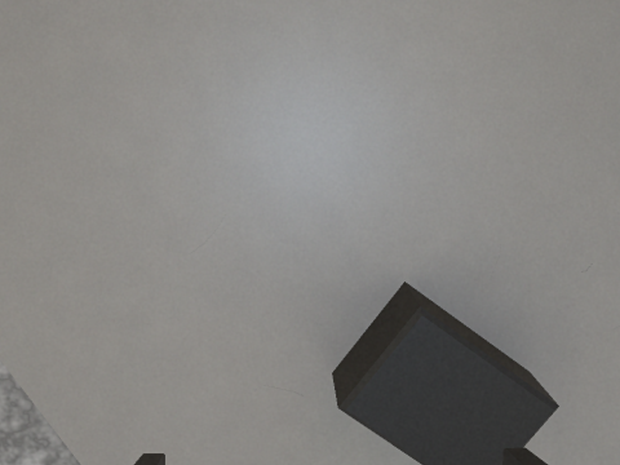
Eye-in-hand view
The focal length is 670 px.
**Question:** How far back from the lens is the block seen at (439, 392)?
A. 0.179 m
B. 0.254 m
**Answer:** A

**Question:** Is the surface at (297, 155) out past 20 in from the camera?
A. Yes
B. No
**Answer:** B

